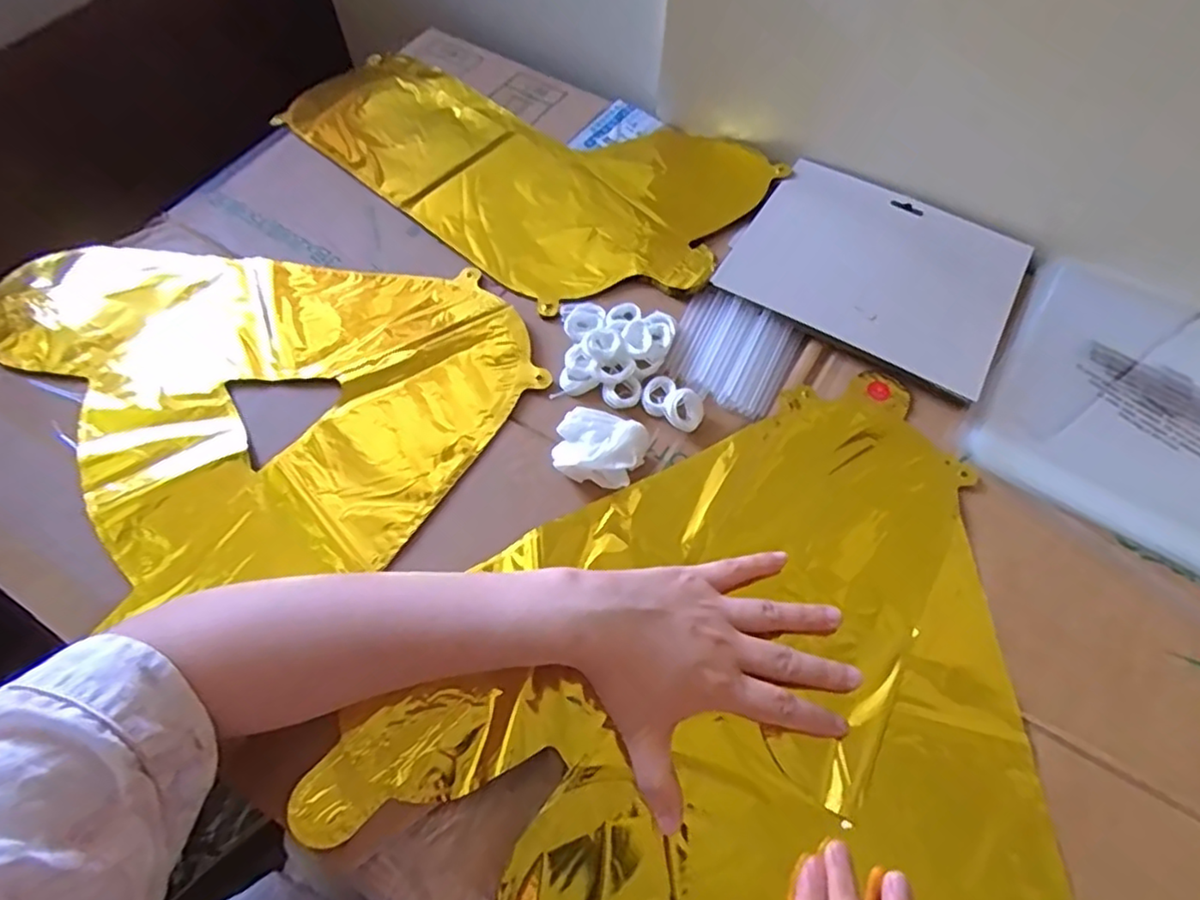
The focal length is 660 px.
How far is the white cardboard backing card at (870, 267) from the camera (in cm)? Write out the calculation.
Opposite edges: (750, 222), (1005, 330)
True span ≈ 20.5 cm
Span in pixels = √((1005 - 750)² + (330 - 222)²) = 277 px
Distance = focal length × true span / span in pixels = 660 × 20.5 / 277 = 48.8 cm
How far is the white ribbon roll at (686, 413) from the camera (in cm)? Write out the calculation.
Opposite edges: (685, 387), (685, 432)
True span ≈ 2.9 cm
Span in pixels = 432 - 387 = 45 px
Distance = focal length × true span / span in pixels = 660 × 2.9 / 45 = 42.5 cm
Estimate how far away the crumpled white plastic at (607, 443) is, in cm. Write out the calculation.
Opposite edges: (556, 429), (647, 452)
True span ≈ 5.7 cm
Span in pixels = √((647 - 556)² + (452 - 429)²) = 94 px
Distance = focal length × true span / span in pixels = 660 × 5.7 / 94 = 40.0 cm
